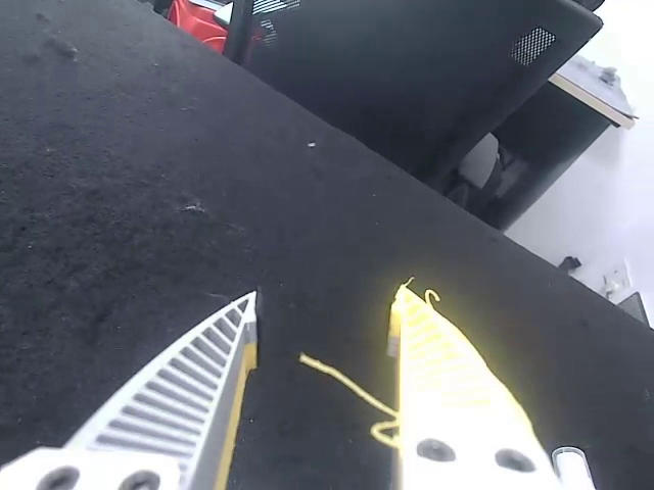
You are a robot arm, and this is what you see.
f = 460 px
Operator: Need to know the nearer one: point (21,170) or point (539,60).
Robot: point (21,170)
Operator: Tell me the distance from the camera to point (636,263). (in m)
Robot: 1.595
Operator: Between the dark panel at pixel (410,61) and point (620,434), what's closest to the camera?
Robot: point (620,434)
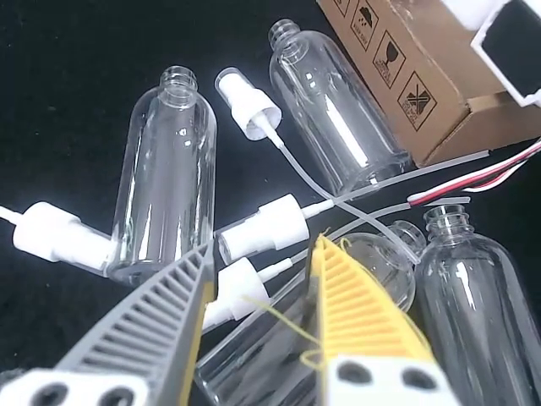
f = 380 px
Operator: Need to know the nearer one: point (29,101) or point (514,300).
Robot: point (514,300)
Operator: Tell me the distance from the camera to point (158,94). (in m)
Robot: 0.199
Operator: Between point (498,299) and point (40,186), what's closest to the camera?
Robot: point (498,299)
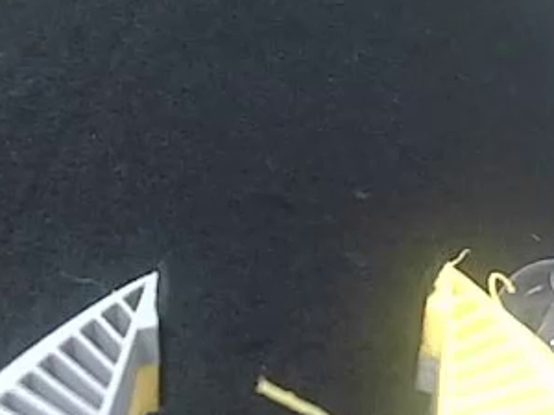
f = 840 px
Operator: Need to know the nearer one: the black table at pixel (65,24) or point (117,177).
Robot: point (117,177)
Operator: Tell me the distance from the camera to point (346,47). (in m)
Robot: 0.374
Operator: Between point (375,28) and point (113,146), what's closest to the camera?
Robot: point (113,146)
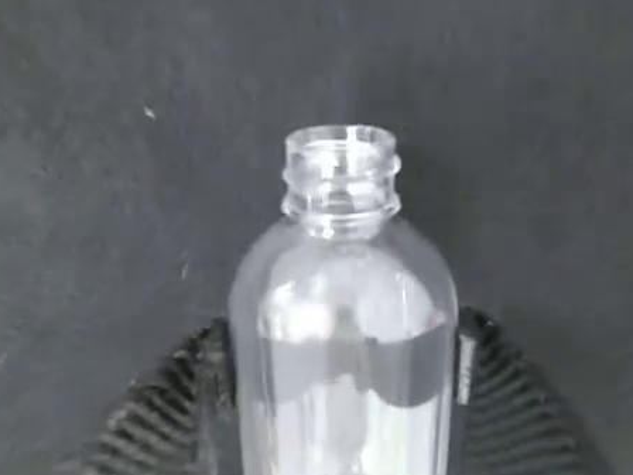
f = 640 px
Operator: Need to know the nearer one: point (541,448) or point (216,156).
Robot: point (541,448)
Operator: Tell me the distance from the camera to point (68,375). (in m)
Robot: 0.149
